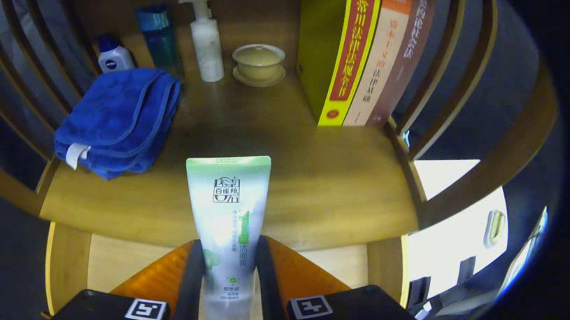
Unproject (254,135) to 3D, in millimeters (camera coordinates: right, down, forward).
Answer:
(-42, -41, 324)

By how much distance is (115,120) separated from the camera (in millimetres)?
231

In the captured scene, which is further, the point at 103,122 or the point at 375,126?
the point at 375,126

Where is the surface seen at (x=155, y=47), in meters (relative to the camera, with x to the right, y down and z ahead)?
(-0.198, -0.212, 0.285)

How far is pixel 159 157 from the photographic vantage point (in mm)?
283

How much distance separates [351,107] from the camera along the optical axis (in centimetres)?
31.5

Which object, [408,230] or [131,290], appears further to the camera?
[408,230]

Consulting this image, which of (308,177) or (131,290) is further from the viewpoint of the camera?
(308,177)

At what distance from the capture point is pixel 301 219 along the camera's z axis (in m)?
0.261

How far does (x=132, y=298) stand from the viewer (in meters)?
0.054

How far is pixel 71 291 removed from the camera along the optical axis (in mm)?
196

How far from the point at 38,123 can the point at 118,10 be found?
26.3 cm

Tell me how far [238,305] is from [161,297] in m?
0.078

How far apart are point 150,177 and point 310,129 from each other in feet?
0.789

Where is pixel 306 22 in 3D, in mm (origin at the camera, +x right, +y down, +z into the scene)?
(49, -244, 298)

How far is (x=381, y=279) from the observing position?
0.293m

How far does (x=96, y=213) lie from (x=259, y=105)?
310 mm

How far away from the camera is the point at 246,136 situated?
1.052 feet

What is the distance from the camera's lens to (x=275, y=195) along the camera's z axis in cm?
27.4

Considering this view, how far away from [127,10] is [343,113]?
0.413 meters

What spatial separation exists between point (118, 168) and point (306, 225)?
0.246 metres
